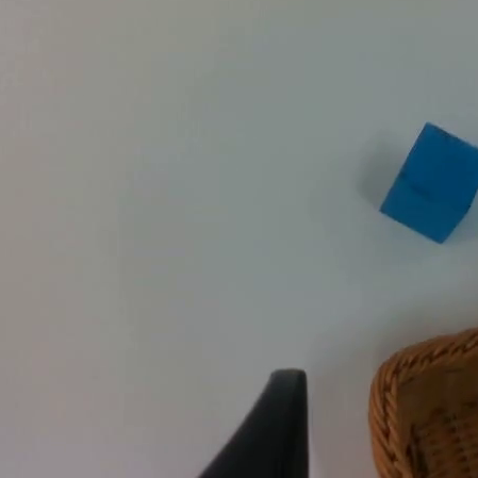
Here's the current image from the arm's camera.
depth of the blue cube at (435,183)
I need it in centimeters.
That's 41.0 centimeters.
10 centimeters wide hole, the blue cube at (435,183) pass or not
Yes
